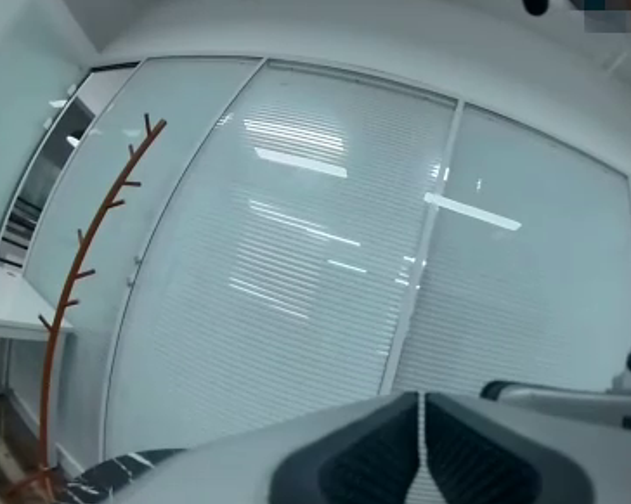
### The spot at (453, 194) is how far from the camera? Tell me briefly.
Around 96.3 cm.

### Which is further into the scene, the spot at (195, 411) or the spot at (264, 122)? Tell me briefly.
The spot at (264, 122), by depth.

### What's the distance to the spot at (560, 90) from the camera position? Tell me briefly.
99.8 cm.

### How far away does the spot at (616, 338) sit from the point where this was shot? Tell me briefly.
Looks like 59.6 cm.

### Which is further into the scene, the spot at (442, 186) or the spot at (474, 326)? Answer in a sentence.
That's the spot at (442, 186).

